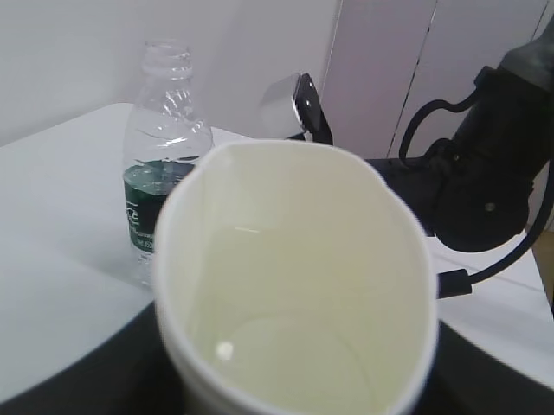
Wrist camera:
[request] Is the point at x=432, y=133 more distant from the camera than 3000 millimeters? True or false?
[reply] False
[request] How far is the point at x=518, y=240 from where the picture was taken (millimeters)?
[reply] 463 millimeters
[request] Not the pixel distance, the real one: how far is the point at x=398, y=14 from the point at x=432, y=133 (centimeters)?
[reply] 49 centimeters
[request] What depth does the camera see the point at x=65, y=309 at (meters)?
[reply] 0.29 meters
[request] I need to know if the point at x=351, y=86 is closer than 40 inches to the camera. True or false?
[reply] False
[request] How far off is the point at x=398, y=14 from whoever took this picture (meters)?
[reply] 1.59 meters
